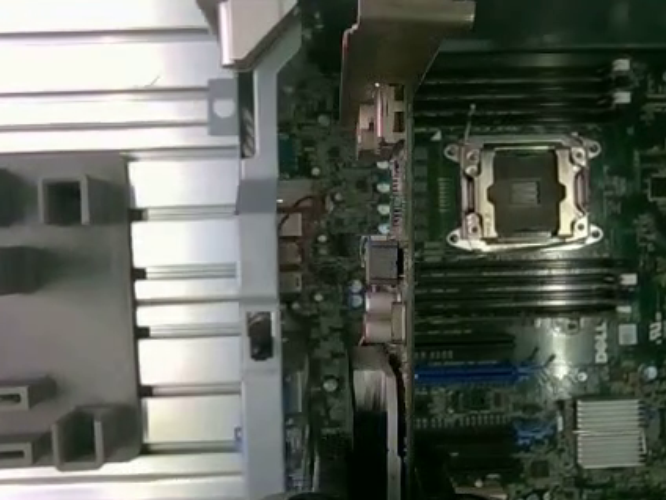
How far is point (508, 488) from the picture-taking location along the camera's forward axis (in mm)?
399

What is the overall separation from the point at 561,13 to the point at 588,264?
0.160 metres

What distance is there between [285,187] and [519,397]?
20.3cm

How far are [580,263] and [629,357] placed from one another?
0.234ft

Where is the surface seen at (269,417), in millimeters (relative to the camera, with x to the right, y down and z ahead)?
(-26, 68, 251)

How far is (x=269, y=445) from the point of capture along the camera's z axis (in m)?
0.251

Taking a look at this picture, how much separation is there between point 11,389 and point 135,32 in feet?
0.808

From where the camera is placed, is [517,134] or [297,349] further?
[517,134]

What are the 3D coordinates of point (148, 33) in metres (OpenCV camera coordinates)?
(-0.124, -0.145, 0.421)

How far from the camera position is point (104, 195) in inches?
16.04

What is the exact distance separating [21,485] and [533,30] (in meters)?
0.442

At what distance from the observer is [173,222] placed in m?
0.421

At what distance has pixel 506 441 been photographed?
0.400 metres

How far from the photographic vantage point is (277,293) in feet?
0.825

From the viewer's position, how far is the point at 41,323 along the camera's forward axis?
1.364ft

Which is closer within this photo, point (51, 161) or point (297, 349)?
point (297, 349)

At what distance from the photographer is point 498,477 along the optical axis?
399 millimetres

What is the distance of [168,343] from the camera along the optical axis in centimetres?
42.1

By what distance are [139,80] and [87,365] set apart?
19.4cm

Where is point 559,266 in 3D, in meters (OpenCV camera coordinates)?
(0.148, 0.011, 0.399)
